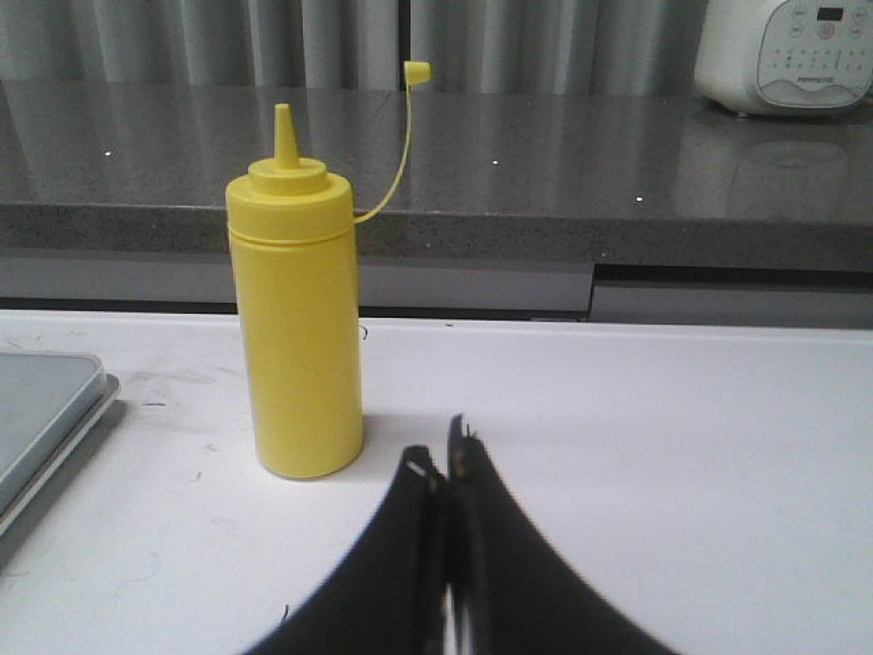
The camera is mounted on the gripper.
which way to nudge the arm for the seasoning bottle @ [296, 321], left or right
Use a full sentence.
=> The seasoning bottle @ [296, 321] lies to the gripper's left.
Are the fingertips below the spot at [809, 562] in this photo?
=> No.
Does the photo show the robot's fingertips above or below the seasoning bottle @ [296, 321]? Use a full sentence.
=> The robot's fingertips appear below the seasoning bottle @ [296, 321] in the photo.
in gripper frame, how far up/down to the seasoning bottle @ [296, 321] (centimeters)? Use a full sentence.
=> In the end effector's frame, the vertical correction needed to align with the seasoning bottle @ [296, 321] is 4.9 centimetres down.
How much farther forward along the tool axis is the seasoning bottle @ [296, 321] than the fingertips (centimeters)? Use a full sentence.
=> Measured along the approach axis, the fingertips are short of the seasoning bottle @ [296, 321] by 20.7 centimetres.
